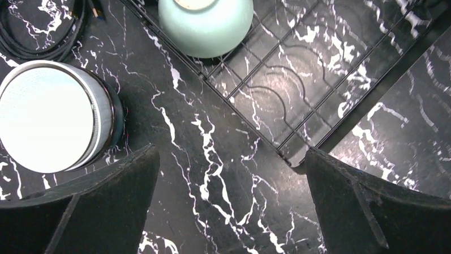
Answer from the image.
Q1. left or right for the dish rack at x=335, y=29
A1. Right

Q2. Along the gripper's forward direction, how far do the fingertips have left to the dish rack? No need to be exact.
A2. 220 millimetres

